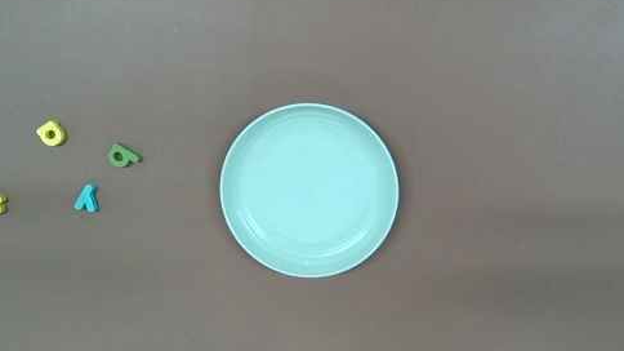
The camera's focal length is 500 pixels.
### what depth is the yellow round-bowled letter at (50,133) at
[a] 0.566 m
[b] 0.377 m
[a] 0.566 m

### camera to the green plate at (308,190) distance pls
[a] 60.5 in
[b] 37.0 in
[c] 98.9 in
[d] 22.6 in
[d] 22.6 in

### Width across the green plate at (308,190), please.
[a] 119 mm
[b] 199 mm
[b] 199 mm

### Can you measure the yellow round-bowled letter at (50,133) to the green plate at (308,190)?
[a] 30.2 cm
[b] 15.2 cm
[a] 30.2 cm

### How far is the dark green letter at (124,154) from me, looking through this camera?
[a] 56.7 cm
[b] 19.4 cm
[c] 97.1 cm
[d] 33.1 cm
[a] 56.7 cm

